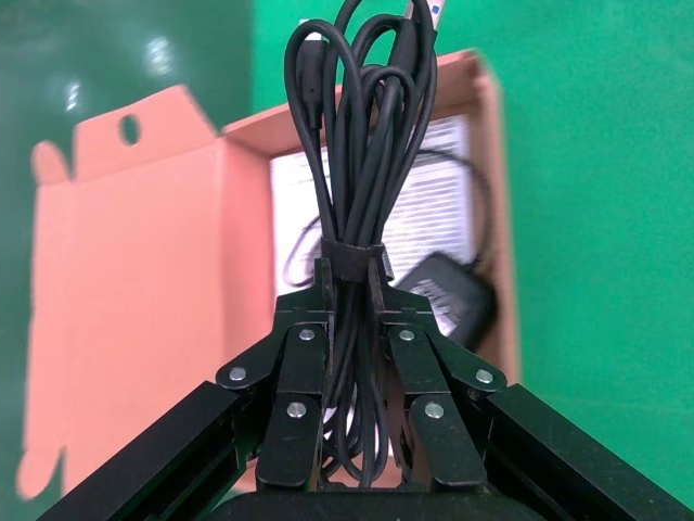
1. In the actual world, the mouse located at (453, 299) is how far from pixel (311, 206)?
123 mm
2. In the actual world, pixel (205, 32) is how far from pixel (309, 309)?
347 mm
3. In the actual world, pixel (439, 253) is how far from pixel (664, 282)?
105 mm
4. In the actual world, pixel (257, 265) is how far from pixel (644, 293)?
232 mm
